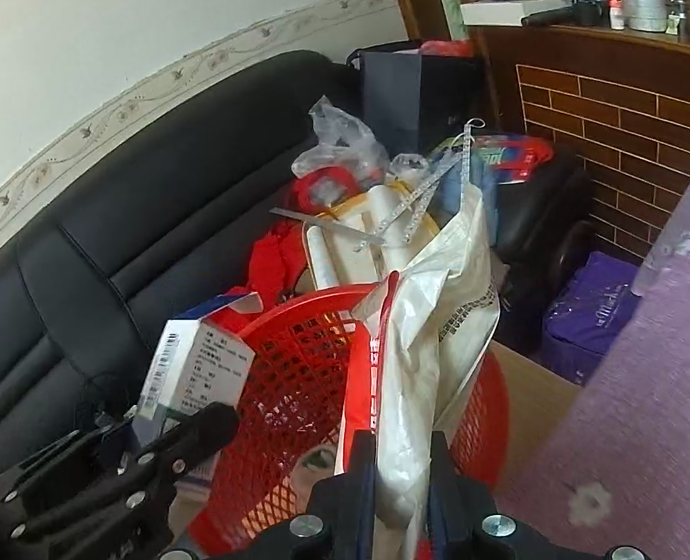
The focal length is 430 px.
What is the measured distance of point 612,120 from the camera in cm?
72.9

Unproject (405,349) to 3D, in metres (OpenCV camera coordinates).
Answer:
(0.015, 0.018, 0.107)

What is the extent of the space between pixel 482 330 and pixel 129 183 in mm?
997

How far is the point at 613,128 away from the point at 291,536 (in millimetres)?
965

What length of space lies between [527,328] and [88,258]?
99.3 cm

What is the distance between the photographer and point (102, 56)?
916 mm

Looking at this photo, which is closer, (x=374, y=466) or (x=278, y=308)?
(x=374, y=466)

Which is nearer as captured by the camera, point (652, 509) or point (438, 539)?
point (438, 539)

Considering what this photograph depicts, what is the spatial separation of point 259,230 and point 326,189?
205mm

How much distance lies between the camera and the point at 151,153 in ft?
3.06

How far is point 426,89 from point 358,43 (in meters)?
0.55

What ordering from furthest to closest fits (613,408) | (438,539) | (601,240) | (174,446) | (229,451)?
1. (601,240)
2. (229,451)
3. (613,408)
4. (174,446)
5. (438,539)

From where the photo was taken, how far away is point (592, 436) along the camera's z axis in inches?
7.60

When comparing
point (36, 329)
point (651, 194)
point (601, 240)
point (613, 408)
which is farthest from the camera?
point (601, 240)

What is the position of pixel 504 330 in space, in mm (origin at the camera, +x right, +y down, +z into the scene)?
(306, 93, 771)

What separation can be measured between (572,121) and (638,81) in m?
0.23

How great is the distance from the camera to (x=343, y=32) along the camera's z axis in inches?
49.44

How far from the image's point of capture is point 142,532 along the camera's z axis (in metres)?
0.10

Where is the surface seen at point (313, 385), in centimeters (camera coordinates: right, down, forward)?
(-2.5, 8.2, 32.6)

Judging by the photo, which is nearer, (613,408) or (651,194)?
(613,408)

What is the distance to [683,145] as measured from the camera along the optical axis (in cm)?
59.6

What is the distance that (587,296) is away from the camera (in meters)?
0.85

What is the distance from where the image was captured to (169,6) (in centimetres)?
95.4
